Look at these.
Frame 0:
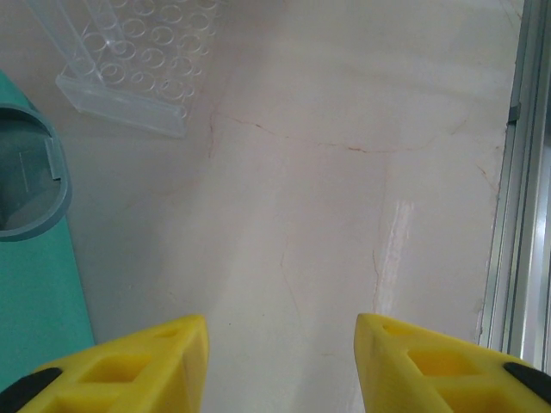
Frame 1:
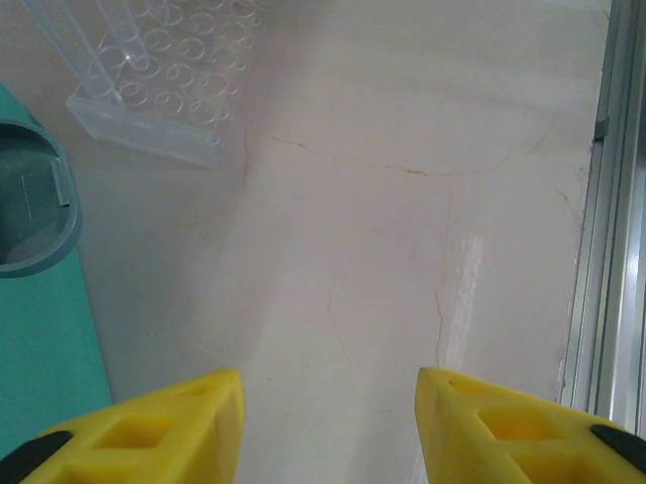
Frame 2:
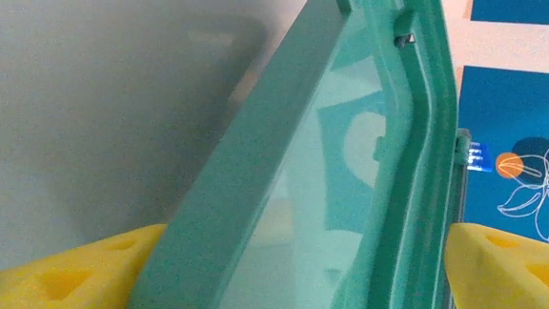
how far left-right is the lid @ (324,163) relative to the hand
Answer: Right: 6 millimetres.
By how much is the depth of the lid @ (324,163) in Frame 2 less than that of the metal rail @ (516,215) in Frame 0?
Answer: 112 millimetres.
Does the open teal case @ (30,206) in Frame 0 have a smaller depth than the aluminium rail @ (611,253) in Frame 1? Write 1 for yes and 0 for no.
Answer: 1
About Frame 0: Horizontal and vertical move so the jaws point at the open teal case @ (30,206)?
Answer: Left: 85 millimetres; up: 22 millimetres.
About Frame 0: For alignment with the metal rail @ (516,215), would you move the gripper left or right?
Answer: Right.
